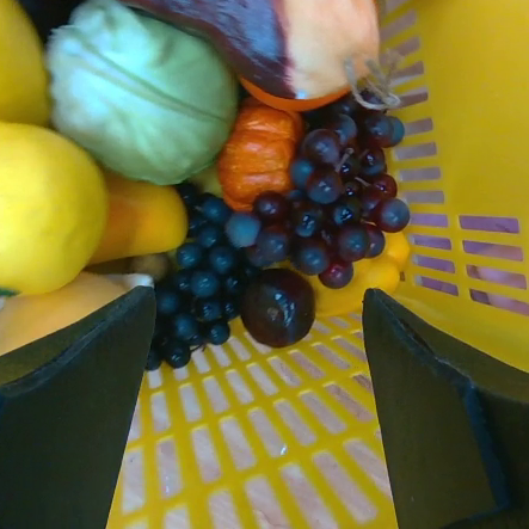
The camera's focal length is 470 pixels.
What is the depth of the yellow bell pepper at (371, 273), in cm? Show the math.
Real span ≈ 6.9 cm
Endpoints: (315, 303), (409, 253)
Apparent span = √((409 − 315)² + (303 − 253)²) = 106 px
Depth = focal length × real span / apparent span = 470 × 6.9 / 106 = 30.6 cm
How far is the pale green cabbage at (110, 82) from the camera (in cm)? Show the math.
Real span ≈ 9.3 cm
Endpoints: (47, 53), (226, 137)
Apparent span = √((226 − 47)² + (137 − 53)²) = 198 px
Depth = focal length × real span / apparent span = 470 × 9.3 / 198 = 22.1 cm
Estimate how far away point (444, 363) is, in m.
0.09
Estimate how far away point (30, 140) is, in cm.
18.8
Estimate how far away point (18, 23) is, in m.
0.20
